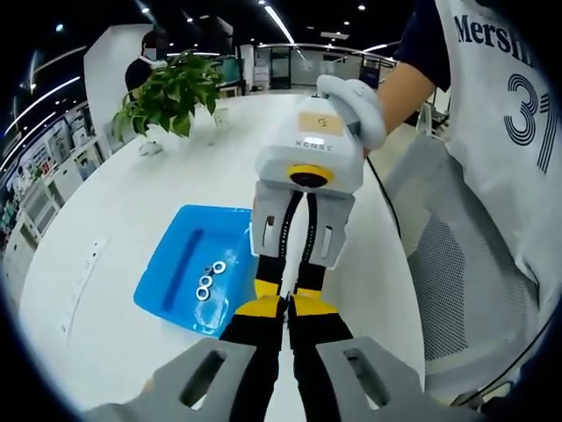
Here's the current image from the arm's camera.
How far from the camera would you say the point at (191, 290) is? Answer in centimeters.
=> 20.8
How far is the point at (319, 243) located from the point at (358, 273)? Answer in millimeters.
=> 126
